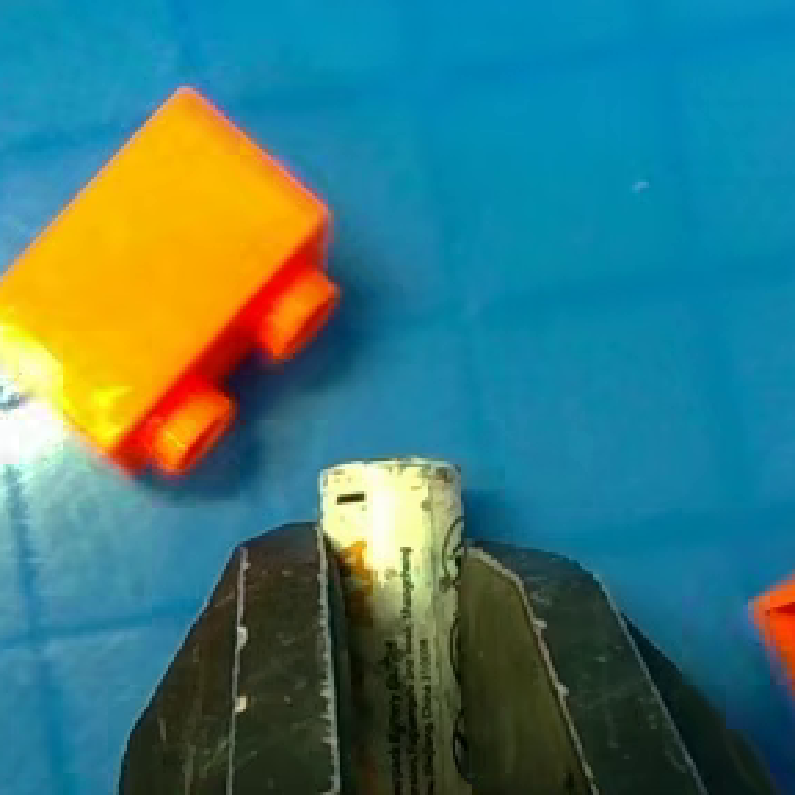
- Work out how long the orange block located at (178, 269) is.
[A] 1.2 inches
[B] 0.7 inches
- [A]
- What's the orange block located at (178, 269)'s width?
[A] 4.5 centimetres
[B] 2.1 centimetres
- [B]
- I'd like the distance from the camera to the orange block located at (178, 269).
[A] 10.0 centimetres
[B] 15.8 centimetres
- [A]
